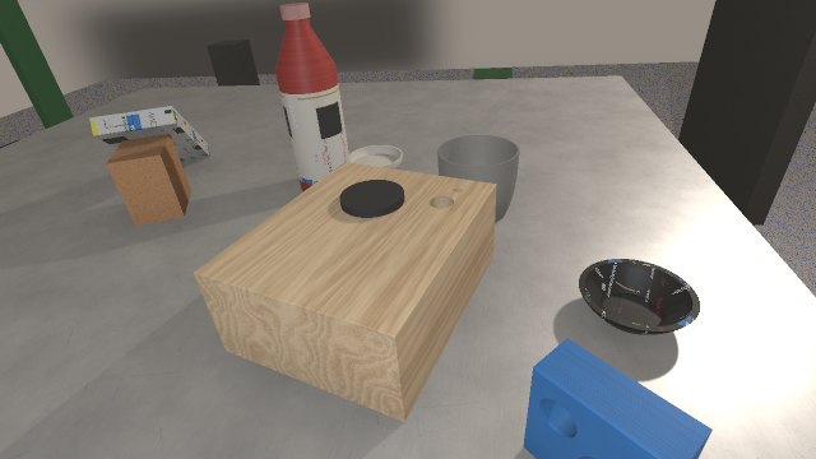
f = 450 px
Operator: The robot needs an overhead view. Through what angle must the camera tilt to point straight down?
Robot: 57°
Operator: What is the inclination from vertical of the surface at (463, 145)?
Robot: 1°
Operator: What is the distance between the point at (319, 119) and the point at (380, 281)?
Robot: 11.2 inches
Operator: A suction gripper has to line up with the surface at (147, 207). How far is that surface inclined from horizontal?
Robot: 90°
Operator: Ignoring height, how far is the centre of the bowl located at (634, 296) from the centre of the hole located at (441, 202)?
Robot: 6.1 inches
